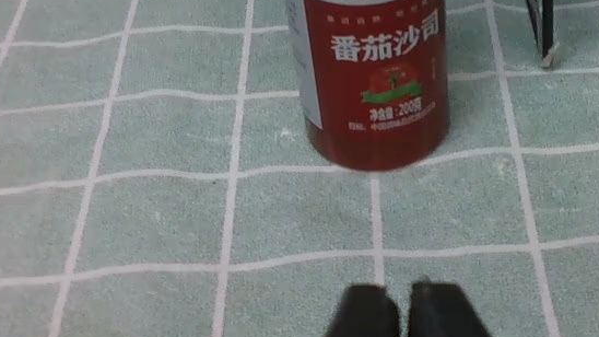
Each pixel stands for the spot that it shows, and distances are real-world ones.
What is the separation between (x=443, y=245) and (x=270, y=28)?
0.126m

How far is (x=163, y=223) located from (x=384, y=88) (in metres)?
0.081

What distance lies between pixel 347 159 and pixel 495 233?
0.181 feet

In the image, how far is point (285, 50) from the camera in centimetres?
37.0

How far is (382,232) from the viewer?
30.3cm

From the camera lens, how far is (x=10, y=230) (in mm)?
321

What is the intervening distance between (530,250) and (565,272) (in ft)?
0.042

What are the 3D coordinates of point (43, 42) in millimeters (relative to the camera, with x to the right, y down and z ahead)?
(-99, -49, 389)

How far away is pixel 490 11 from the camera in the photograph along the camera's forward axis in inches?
14.71

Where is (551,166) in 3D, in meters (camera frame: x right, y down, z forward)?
(0.081, 0.000, 0.314)

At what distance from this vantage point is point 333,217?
309mm

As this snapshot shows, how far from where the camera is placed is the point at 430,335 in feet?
0.329

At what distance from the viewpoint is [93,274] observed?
0.995 feet

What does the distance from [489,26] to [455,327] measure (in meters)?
0.280

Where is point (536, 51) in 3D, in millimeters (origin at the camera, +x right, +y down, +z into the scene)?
(87, -43, 354)

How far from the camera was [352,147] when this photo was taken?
1.036 feet

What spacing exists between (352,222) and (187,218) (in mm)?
52

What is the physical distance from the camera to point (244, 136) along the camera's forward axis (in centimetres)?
34.0
